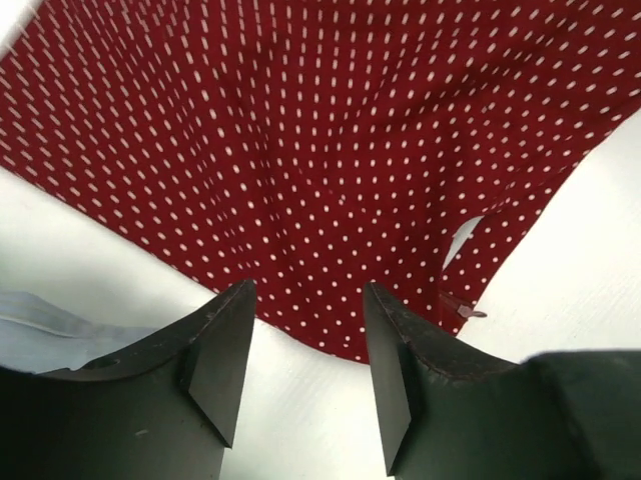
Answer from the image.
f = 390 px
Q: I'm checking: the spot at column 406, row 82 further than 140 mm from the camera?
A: yes
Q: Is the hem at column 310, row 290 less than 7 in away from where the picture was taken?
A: no
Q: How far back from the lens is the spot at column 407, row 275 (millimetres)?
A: 275
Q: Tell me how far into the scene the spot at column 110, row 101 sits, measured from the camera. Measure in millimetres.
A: 287
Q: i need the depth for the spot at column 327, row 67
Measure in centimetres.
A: 28.0
